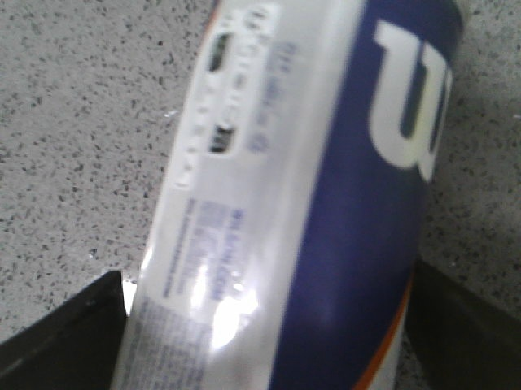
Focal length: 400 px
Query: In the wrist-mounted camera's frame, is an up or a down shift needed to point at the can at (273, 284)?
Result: up
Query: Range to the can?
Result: around 79 mm
